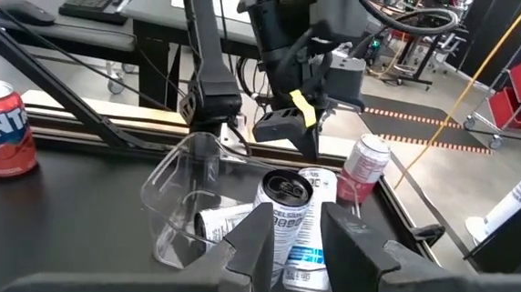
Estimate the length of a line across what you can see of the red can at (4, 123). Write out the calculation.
Physical size ≈ 12.9 cm
Edge pixels: (4, 82), (4, 176)
Size in the image = 176 - 82 = 94 px
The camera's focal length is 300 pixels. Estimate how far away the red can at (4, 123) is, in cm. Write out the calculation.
Depth = focal length × physical size / size in the image = 300 × 12.9 / 94 = 41.2 cm
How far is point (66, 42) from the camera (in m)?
0.725
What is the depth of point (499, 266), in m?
1.605
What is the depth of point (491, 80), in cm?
382.6
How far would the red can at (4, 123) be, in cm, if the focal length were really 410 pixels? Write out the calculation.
Depth = focal length × physical size / size in the image = 410 × 12.9 / 94 = 56.3 cm
